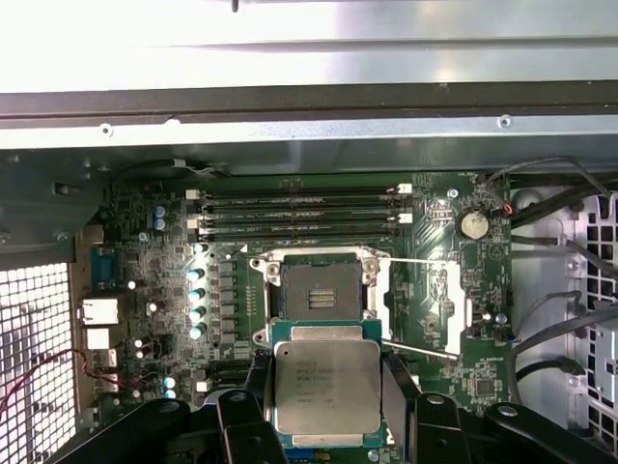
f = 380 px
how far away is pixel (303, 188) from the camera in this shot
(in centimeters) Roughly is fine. 28
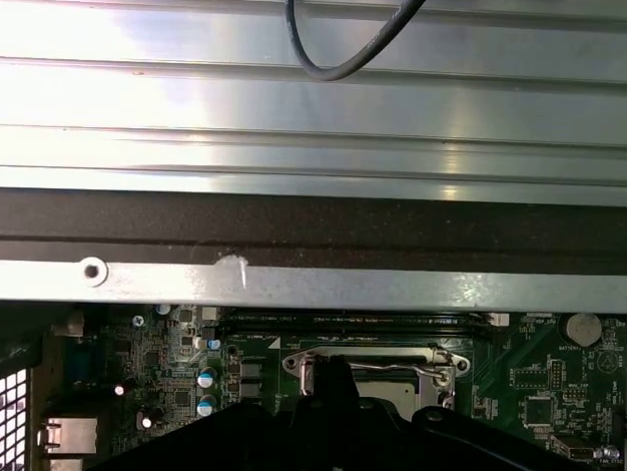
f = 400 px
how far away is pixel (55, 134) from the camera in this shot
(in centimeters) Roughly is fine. 24
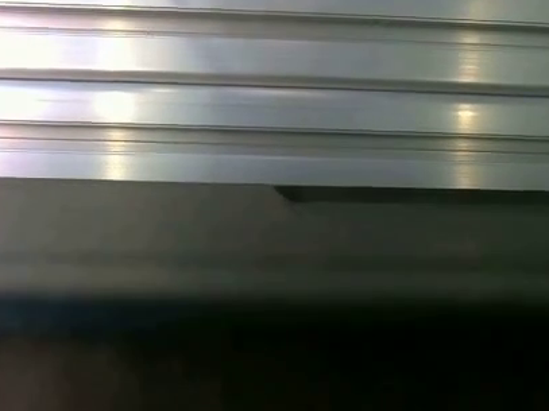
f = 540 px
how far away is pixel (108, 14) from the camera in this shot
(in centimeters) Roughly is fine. 20
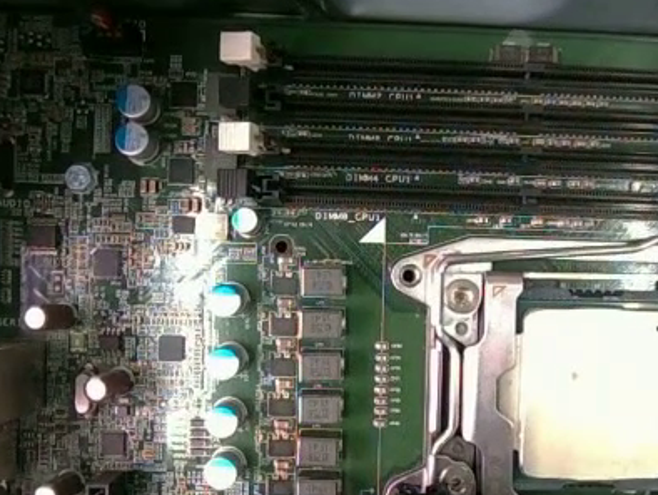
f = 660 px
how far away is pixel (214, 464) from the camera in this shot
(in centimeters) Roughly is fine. 16
